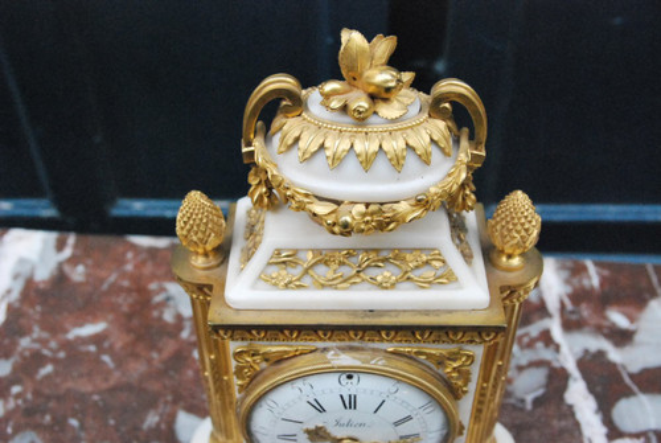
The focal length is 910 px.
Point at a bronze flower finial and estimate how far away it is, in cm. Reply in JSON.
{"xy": [368, 80], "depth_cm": 44.0}
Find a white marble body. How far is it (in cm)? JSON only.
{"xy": [357, 294], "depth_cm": 46.3}
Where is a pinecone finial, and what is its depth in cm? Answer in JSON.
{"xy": [513, 230], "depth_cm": 47.4}
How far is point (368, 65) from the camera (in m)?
0.447
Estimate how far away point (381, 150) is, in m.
0.440
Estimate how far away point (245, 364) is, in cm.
49.0
